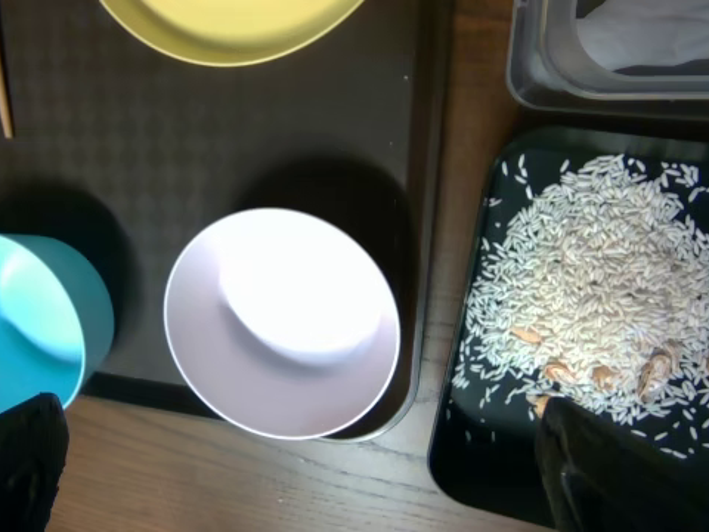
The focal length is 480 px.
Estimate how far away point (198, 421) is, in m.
0.322
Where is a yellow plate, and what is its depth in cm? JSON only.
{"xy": [209, 31], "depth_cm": 25.3}
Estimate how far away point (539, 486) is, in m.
0.257
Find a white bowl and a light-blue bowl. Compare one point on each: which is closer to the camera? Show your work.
White bowl: at (285, 334), depth ≈ 27.9 cm
Light-blue bowl: at (15, 296), depth ≈ 33.2 cm
Depths: 27.9 < 33.2
Answer: white bowl
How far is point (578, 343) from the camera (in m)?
0.241
